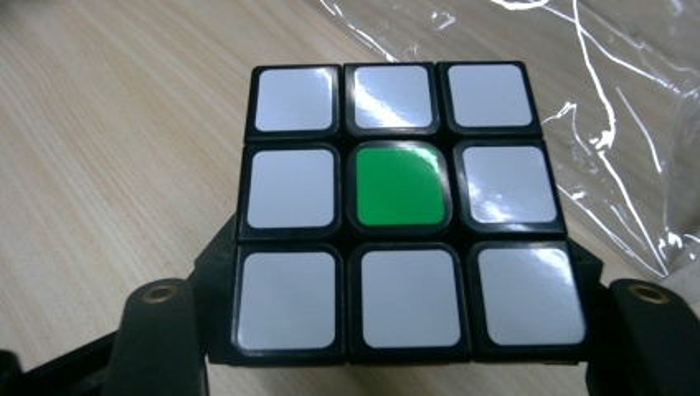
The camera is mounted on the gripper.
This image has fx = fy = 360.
[request] I'd like to know which is nearer the camera: the black puzzle cube at (400, 212) or the point at (30, 215).
[reply] The black puzzle cube at (400, 212)
[request] Measure the straight-line distance from the black puzzle cube at (400, 212) to the point at (524, 141). No need to be exact.
[reply] 0.03 meters
[request] Which one is closer up, the point at (144, 159) or the point at (524, 141)?
[reply] The point at (524, 141)
[request] Estimate the distance between the camera and the point at (666, 80). No need to be exact.
[reply] 0.17 meters
[request] How much distance separates the camera from the point at (517, 221)? No need to be exact.
[reply] 0.07 meters
[request] Of the point at (213, 162) and the point at (647, 40), which lies nearer to the camera?
[reply] The point at (213, 162)
[request] Please estimate how far the point at (144, 159) lies from the point at (517, 221). No need to be exact.
[reply] 0.14 meters
